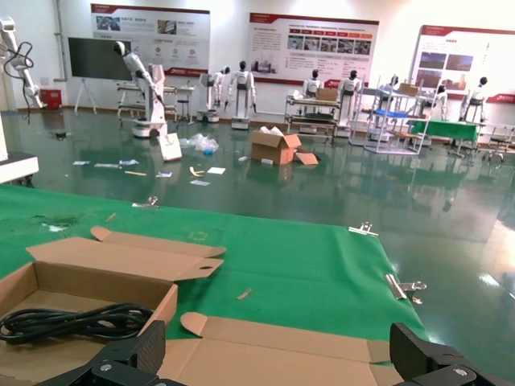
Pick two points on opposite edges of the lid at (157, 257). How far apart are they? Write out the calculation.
Physical size: about 32.7 cm
Endpoints: (51, 242), (218, 266)
Apparent size = sqrt((218 - 51)^2 + (266 - 242)^2) = 169 px
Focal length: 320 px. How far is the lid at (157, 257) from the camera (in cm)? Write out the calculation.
Distance = focal length * physical size / apparent size = 320 * 32.7 / 169 = 61.9 cm
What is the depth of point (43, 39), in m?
6.320
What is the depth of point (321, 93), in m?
6.448
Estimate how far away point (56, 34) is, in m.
6.431
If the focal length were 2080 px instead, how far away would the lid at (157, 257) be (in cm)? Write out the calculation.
Distance = focal length * physical size / apparent size = 2080 * 32.7 / 169 = 402.5 cm
